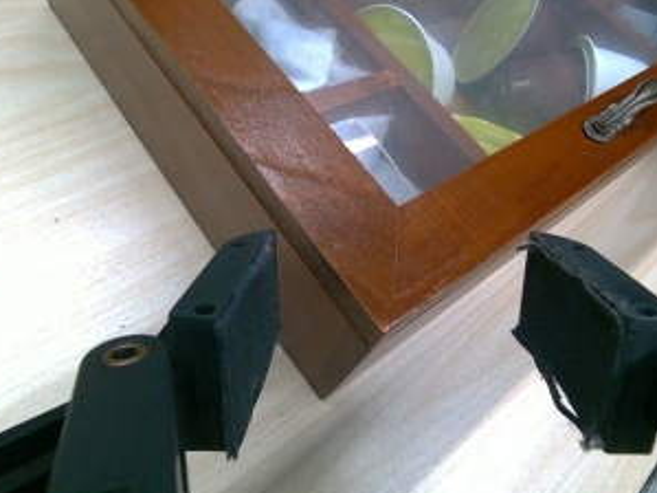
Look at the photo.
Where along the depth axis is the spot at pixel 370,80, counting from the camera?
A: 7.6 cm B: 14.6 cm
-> B
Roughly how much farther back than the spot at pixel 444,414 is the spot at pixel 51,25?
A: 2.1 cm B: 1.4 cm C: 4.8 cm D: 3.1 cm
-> C
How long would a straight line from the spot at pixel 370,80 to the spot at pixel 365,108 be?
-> 1.2 cm
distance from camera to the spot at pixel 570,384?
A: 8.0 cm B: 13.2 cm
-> A
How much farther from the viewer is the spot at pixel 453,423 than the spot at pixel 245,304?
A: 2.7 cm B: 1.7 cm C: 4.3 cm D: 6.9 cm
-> D
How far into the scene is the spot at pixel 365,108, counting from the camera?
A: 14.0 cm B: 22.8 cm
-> A
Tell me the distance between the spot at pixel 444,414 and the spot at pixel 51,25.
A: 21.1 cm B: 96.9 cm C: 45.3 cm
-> A
